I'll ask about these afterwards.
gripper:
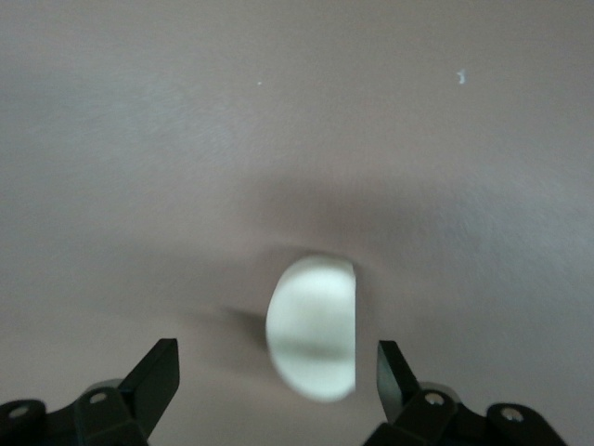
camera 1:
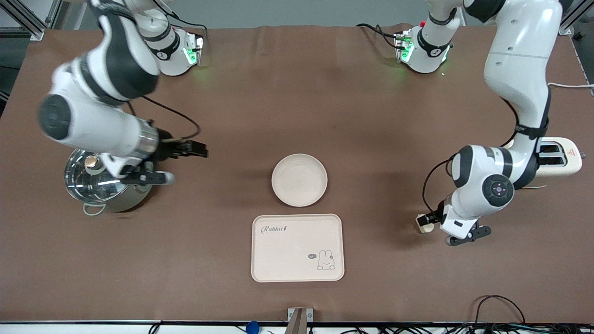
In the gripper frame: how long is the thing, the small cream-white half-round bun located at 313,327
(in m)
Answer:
approximately 0.071 m
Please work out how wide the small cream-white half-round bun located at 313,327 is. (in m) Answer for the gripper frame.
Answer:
approximately 0.043 m
